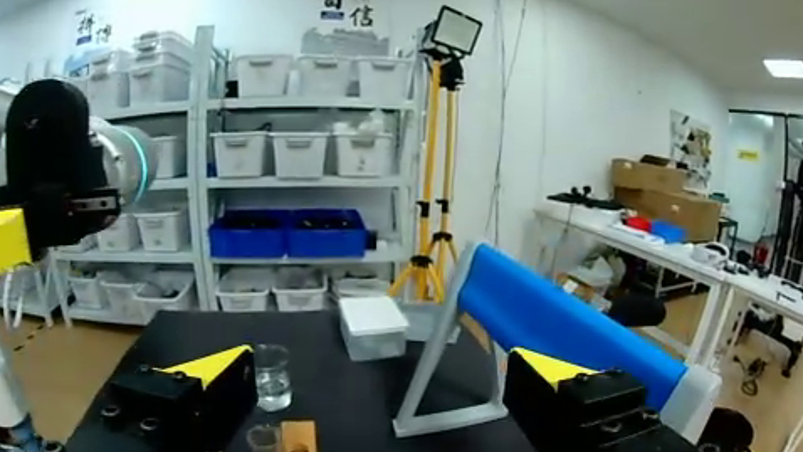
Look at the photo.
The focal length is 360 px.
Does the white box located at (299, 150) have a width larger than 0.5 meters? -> no
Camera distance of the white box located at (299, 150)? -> around 1.68 meters
